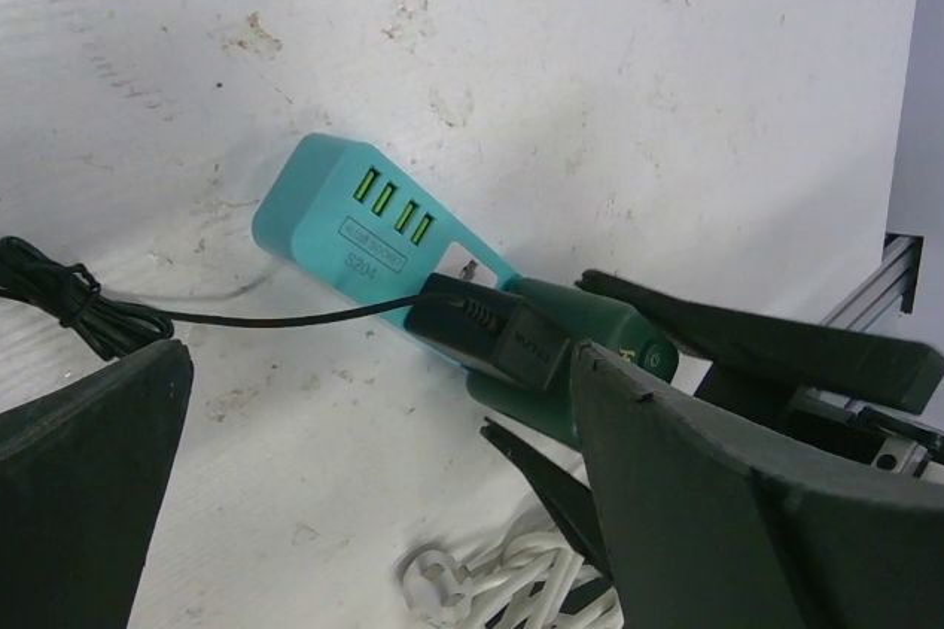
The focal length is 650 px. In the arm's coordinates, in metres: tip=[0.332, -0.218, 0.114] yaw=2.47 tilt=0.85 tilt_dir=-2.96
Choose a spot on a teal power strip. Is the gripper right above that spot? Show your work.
Teal power strip: pixel (353, 222)
Going straight down, the gripper lands at: (213, 260)
Gap right in the image ≈ 0.039 m
Gap up in the image ≈ 0.014 m
Image right, in the arm's axes = (cos(yaw), sin(yaw)) = (cos(2.47), sin(2.47)) = (-0.783, 0.622)
Image up, in the arm's axes = (-sin(yaw), cos(yaw)) = (-0.622, -0.783)
Move = gap right × image right + gap up × image up = 0.039 × (-0.783, 0.622) + 0.014 × (-0.622, -0.783) = (-0.039, 0.013) m
Target = tip + move = (0.332, -0.218) + (-0.039, 0.013) = (0.293, -0.205) m
Length of the move = √((-0.039)² + 0.013²) = 0.041 m
Lined up (within 0.02 m)? 0.041 ≥ 0.02, so no
